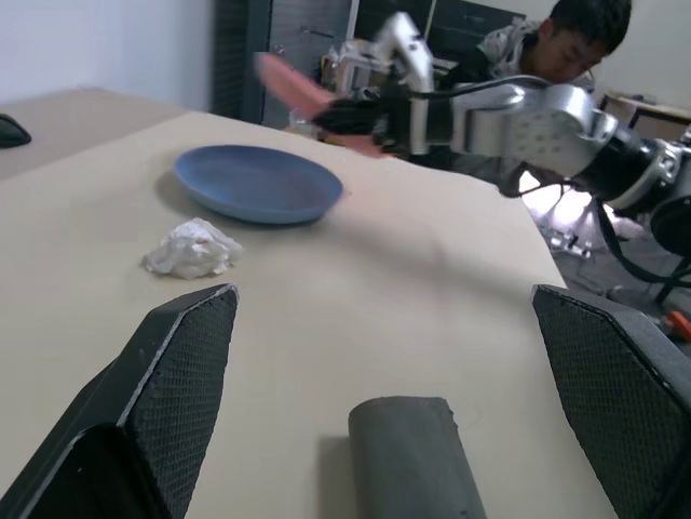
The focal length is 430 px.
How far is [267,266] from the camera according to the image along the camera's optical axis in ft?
1.243

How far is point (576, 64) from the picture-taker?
3.254 ft

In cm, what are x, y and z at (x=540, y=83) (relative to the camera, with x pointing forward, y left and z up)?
(37.5, -17.4, 15.9)

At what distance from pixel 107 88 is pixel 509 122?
0.774m

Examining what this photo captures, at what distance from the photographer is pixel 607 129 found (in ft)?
1.113

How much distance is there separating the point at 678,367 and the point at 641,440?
1.3 centimetres

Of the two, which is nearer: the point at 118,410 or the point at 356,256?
the point at 118,410

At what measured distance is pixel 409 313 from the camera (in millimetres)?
359

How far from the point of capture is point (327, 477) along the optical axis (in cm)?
22.0

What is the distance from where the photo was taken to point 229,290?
9.6cm

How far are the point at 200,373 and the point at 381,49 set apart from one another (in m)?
0.419

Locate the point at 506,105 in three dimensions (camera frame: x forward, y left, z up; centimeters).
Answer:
(35.0, -13.4, 13.0)

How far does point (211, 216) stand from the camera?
432 mm

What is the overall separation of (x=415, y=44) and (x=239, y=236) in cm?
25.0

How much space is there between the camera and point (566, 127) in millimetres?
335

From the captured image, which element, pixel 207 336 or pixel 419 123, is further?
pixel 419 123

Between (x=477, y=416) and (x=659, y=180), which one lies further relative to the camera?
(x=659, y=180)

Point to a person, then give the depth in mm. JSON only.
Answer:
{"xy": [561, 37], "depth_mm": 973}
